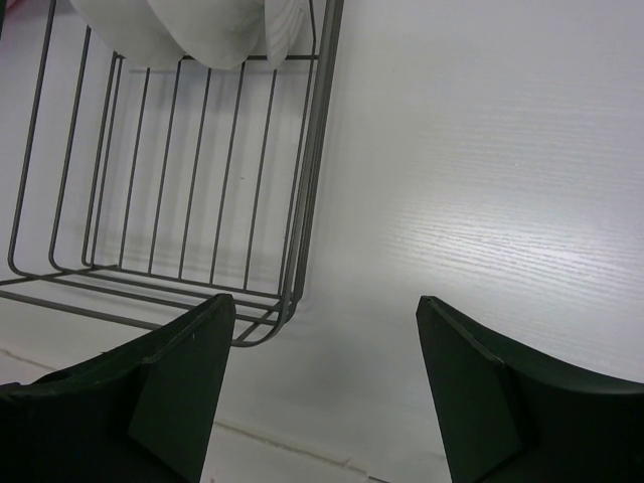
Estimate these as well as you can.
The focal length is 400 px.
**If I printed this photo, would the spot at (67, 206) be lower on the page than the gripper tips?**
no

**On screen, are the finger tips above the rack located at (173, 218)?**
no

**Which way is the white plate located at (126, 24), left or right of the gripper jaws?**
left

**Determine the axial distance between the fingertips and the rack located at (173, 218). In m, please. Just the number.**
0.171

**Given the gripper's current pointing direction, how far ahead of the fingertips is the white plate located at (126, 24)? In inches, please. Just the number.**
7.8

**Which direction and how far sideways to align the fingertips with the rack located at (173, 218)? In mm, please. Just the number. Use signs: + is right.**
-135

